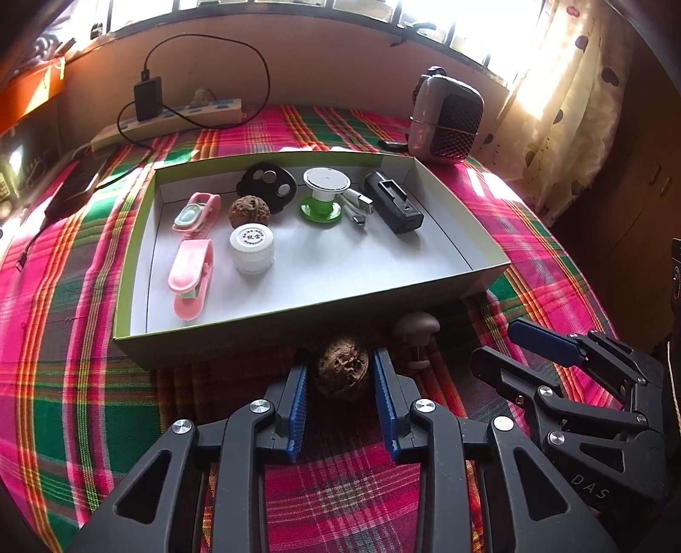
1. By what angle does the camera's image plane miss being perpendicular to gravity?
41 deg.
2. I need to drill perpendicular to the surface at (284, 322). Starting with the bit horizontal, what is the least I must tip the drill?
0 deg.
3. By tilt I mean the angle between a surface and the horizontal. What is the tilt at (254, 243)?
0 deg.
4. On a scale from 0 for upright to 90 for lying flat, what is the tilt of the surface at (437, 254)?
89 deg.
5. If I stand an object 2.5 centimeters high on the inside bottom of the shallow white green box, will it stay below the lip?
Yes.
